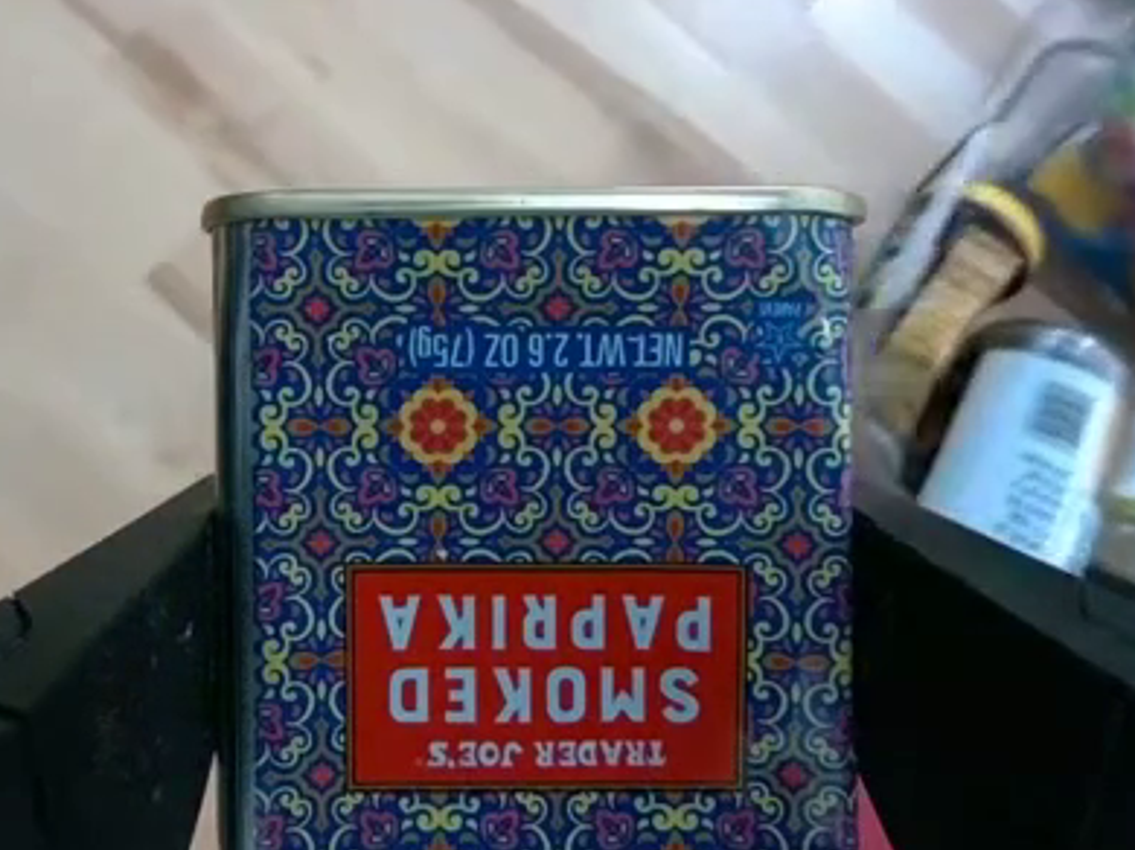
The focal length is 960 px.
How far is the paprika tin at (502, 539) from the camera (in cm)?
9.0
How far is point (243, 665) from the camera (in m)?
0.089
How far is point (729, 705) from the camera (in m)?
0.089
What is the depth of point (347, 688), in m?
0.089
